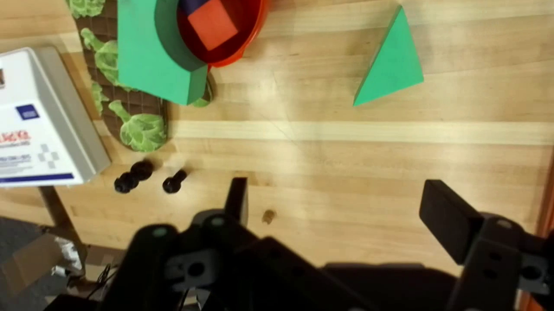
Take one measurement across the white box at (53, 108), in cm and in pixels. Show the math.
Actual size ≈ 21.1 cm
Edges: (52, 47), (55, 185)
Size in pixels = √((55 - 52)² + (185 - 47)²) = 138 px
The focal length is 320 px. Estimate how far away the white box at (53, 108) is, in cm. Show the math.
Depth = focal length · actual size / size in pixels = 320 · 21.1 / 138 = 48.9 cm
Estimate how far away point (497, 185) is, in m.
0.38
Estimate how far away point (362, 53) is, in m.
0.35
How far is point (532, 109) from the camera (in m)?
0.33
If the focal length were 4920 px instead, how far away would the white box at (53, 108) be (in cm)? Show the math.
Depth = focal length · actual size / size in pixels = 4920 · 21.1 / 138 = 752.3 cm
